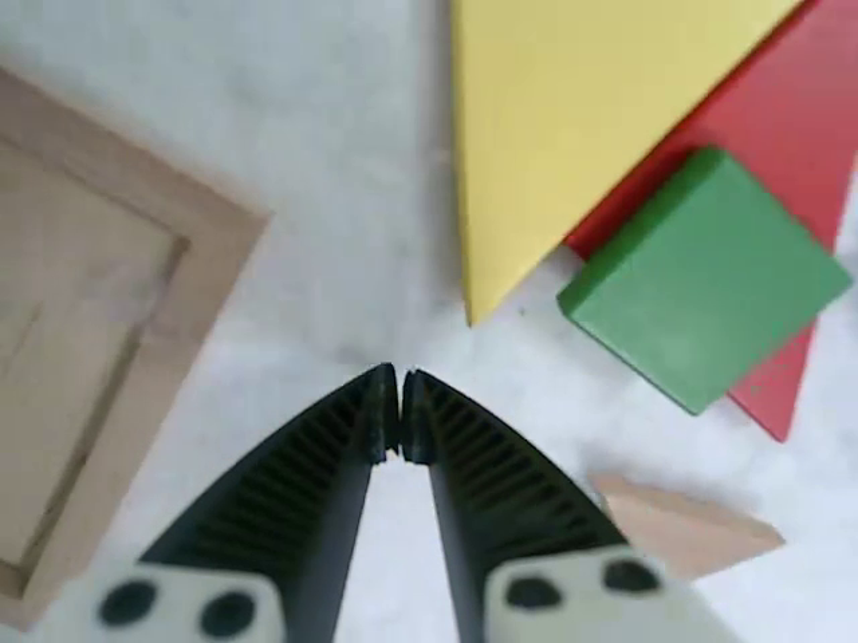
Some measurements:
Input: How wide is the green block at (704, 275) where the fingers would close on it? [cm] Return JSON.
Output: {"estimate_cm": 4.2}
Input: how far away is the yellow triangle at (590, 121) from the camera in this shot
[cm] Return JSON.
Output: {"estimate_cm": 12.2}
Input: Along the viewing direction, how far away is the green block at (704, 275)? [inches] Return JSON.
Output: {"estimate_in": 4.8}
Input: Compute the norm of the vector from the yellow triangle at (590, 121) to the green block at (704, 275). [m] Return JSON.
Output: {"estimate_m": 0.038}
